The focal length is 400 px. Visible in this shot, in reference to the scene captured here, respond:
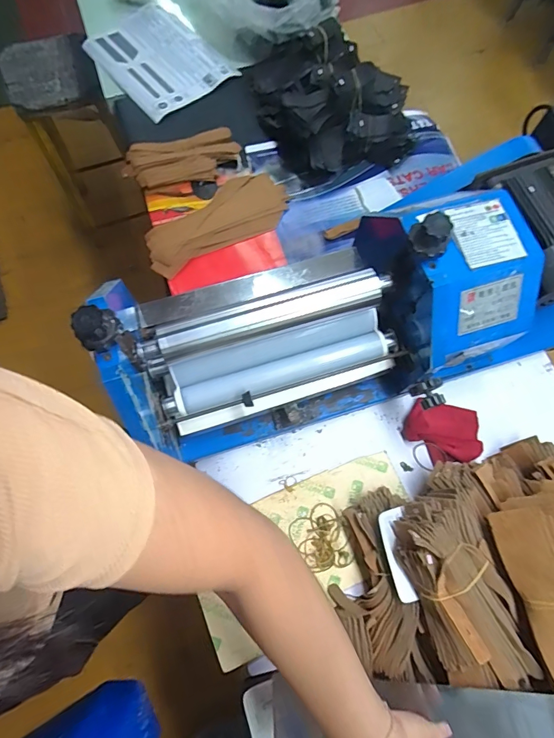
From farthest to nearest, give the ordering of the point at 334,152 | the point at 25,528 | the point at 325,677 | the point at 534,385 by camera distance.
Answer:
the point at 334,152
the point at 534,385
the point at 325,677
the point at 25,528

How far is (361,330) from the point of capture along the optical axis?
0.532 metres

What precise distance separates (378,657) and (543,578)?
0.700 ft

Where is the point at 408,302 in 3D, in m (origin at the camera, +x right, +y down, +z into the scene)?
(0.154, -0.079, 0.472)

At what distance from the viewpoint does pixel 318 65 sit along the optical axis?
2.455ft

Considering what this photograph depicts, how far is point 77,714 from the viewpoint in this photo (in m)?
0.429

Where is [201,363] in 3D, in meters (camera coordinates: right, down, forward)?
(-0.094, -0.007, 0.499)

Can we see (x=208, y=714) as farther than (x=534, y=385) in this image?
Yes

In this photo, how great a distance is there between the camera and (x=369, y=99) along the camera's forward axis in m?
0.681

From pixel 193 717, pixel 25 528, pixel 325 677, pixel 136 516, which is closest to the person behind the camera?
pixel 25 528

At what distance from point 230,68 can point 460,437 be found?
823mm

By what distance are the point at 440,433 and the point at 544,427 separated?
0.539 ft

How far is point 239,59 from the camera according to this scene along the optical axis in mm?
830

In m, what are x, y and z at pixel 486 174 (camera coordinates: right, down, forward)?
(0.276, -0.256, 0.527)

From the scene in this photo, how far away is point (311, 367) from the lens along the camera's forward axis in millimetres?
520

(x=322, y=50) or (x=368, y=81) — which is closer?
(x=368, y=81)

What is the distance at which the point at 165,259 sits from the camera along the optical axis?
0.668 metres

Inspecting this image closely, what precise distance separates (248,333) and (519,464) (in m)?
0.414

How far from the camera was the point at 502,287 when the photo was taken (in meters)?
0.458

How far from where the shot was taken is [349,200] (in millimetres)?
722

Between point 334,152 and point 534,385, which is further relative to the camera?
point 334,152

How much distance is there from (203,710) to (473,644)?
104.5 cm

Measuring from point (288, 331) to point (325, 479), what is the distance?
0.225 m
